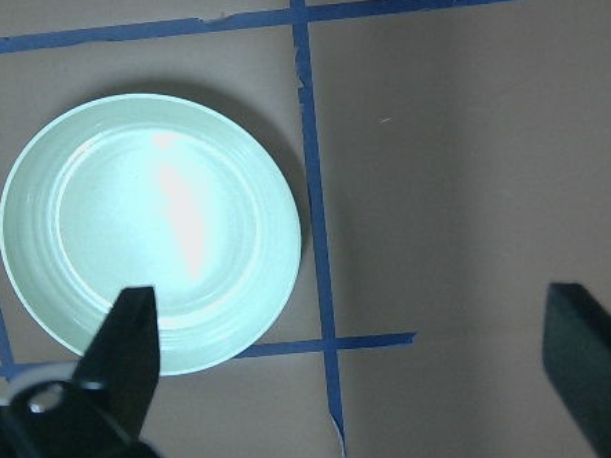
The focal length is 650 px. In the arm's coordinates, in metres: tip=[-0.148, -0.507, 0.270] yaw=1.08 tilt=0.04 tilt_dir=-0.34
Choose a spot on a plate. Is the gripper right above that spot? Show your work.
Plate: at (141, 189)
Where the gripper would land: (327, 105)
Error right in the image: about -0.126 m
Error up in the image: about -0.054 m
Image right, in the arm's axes = (cos(yaw), sin(yaw)) = (cos(1.08), sin(1.08)) = (0.471, 0.882)
Image up, in the arm's axes = (-sin(yaw), cos(yaw)) = (-0.882, 0.471)
Move = error right * image right + error up * image up = -0.126 * (0.471, 0.882) + (-0.054) * (-0.882, 0.471) = (-0.012, -0.137) m
Target = tip + move = (-0.148, -0.507) + (-0.012, -0.137) = (-0.160, -0.644) m
Length of the move = sqrt((-0.012)^2 + (-0.137)^2) = 0.138 m
Lined up (within 0.02 m)? 0.138 >= 0.02, so no
